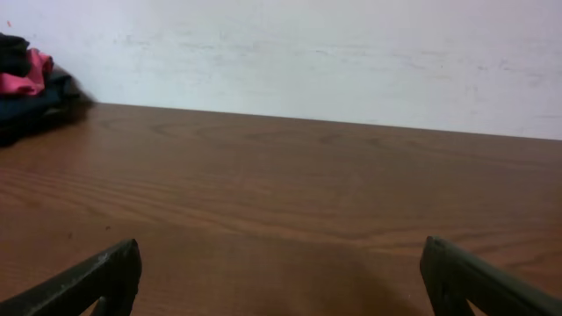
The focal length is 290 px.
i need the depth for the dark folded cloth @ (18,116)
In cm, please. 47.1
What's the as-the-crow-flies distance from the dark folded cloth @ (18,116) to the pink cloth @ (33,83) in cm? 6.0
